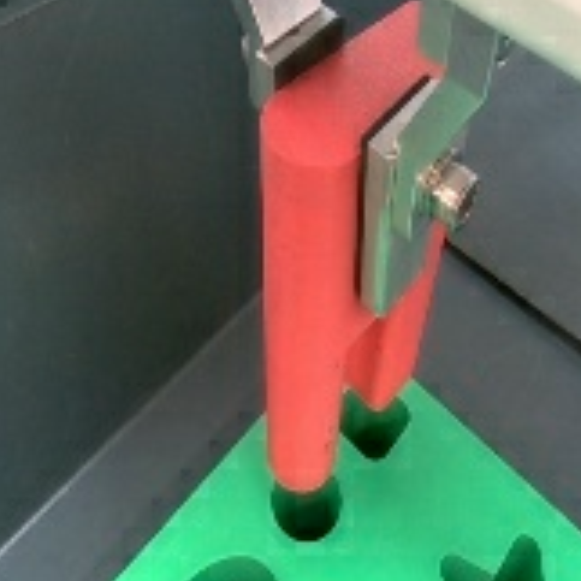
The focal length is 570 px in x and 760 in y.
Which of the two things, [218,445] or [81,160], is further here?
[218,445]

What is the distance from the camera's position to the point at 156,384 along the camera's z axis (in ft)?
0.95

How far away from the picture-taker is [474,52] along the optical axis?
10.0 centimetres

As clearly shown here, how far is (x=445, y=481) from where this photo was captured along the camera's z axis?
8.36 inches

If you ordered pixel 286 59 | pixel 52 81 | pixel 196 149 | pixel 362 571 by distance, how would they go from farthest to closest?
pixel 196 149 → pixel 52 81 → pixel 362 571 → pixel 286 59

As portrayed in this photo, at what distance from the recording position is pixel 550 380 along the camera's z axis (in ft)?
0.98

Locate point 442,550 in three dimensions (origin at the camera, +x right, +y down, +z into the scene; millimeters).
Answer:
(55, 71, 197)

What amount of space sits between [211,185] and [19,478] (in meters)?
0.14

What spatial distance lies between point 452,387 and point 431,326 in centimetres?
3.3

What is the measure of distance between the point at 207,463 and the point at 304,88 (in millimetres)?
181

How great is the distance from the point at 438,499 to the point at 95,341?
0.16 metres

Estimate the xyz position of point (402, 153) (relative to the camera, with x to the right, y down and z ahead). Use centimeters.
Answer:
(2.1, -1.9, 10.7)

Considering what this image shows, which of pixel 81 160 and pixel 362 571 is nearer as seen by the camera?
pixel 362 571

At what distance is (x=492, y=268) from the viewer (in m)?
0.33

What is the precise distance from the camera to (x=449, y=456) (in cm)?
21.8

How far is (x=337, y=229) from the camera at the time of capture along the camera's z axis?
0.386 ft

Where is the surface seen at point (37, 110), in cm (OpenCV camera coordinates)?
(-9.6, -5.1, 22.2)

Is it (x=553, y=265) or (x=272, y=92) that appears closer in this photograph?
(x=272, y=92)

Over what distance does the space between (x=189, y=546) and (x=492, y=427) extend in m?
0.17

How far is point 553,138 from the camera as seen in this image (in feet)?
1.04

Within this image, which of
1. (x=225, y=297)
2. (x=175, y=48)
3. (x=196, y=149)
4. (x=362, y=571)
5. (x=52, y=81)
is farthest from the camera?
(x=225, y=297)

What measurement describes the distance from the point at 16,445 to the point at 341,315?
177 millimetres

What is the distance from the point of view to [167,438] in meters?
0.28
